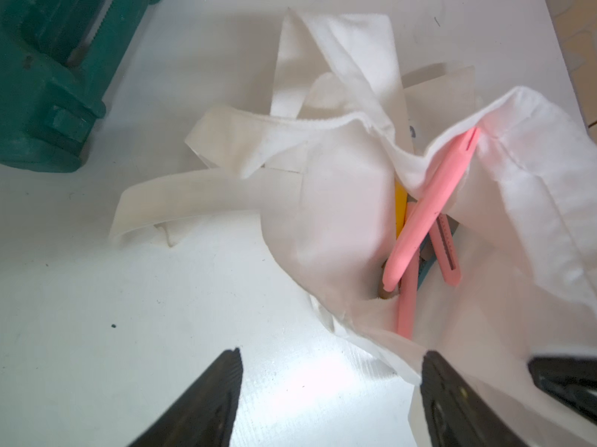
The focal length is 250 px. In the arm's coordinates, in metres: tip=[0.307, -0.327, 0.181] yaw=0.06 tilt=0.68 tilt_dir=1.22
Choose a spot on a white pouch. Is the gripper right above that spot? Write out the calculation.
White pouch: pixel (575, 284)
Spot straight below the gripper: (281, 301)
Gap right in the image ≈ 0.107 m
Gap up in the image ≈ 0.027 m
Image right, in the arm's axes = (cos(yaw), sin(yaw)) = (cos(0.06), sin(0.06)) = (0.998, 0.060)
Image up, in the arm's axes = (-sin(yaw), cos(yaw)) = (-0.060, 0.998)
Move = gap right * image right + gap up * image up = 0.107 * (0.998, 0.060) + 0.027 * (-0.060, 0.998) = (0.105, 0.033) m
New position = tip + move = (0.307, -0.327) + (0.105, 0.033) = (0.412, -0.294) m
Distance to move = sqrt(0.105^2 + 0.033^2) = 0.110 m
Lined up (within 0.02 m)? 0.110 >= 0.02, so no
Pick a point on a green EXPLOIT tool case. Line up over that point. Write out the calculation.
Green EXPLOIT tool case: pixel (40, 106)
Spot straight below the gripper: (281, 301)
Gap right in the image ≈ -0.172 m
Gap up in the image ≈ 0.137 m
Image right, in the arm's axes = (cos(yaw), sin(yaw)) = (cos(0.06), sin(0.06)) = (0.998, 0.060)
Image up, in the arm's axes = (-sin(yaw), cos(yaw)) = (-0.060, 0.998)
Move = gap right * image right + gap up * image up = -0.172 * (0.998, 0.060) + 0.137 * (-0.060, 0.998) = (-0.180, 0.126) m
New position = tip + move = (0.307, -0.327) + (-0.180, 0.126) = (0.127, -0.201) m
Distance to move = sqrt((-0.180)^2 + 0.126^2) = 0.220 m
Lined up before moving (within 0.02 m)? 0.220 >= 0.02, so no
